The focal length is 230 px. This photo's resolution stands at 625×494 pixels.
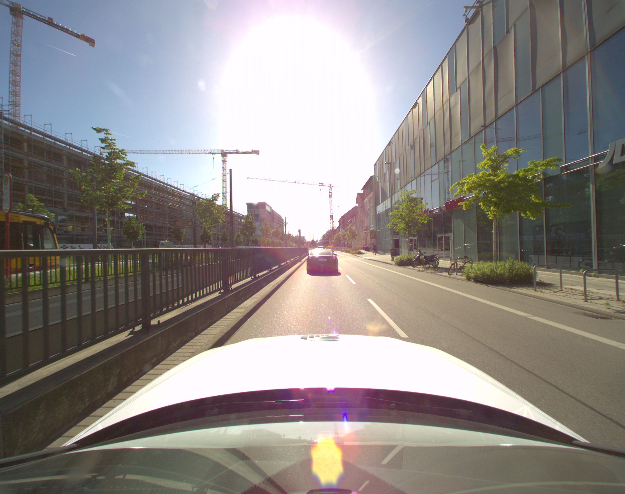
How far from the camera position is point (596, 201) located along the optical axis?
947 cm

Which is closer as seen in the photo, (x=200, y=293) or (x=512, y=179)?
(x=200, y=293)

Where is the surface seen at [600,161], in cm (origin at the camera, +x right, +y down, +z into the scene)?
(1113, -326, 919)

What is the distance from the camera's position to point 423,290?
8302 mm

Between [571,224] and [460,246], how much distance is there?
2360 cm

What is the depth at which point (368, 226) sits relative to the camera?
52.0 metres

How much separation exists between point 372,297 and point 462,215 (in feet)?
50.7

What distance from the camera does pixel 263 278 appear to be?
8096mm

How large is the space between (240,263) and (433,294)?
612 centimetres

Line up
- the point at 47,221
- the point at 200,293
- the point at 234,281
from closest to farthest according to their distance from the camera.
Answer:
1. the point at 200,293
2. the point at 234,281
3. the point at 47,221

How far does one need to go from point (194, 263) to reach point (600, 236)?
14.7 metres

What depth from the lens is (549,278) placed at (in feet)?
31.9

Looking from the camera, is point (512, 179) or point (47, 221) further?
point (47, 221)

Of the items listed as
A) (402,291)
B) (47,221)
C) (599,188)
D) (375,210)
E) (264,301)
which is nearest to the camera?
(264,301)

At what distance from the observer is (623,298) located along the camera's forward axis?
633 cm

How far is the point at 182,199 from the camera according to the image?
7684 centimetres

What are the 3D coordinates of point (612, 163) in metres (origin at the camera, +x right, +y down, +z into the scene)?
(11.14, -3.05, 8.82)

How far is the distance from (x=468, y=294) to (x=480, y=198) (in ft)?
16.5

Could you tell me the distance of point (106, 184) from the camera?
10.2 meters

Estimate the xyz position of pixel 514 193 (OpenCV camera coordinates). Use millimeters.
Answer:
(7462, -1933, 8848)

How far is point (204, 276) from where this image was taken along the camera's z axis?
444 centimetres

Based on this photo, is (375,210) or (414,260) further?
(375,210)

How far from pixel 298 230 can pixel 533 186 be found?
20.3 meters
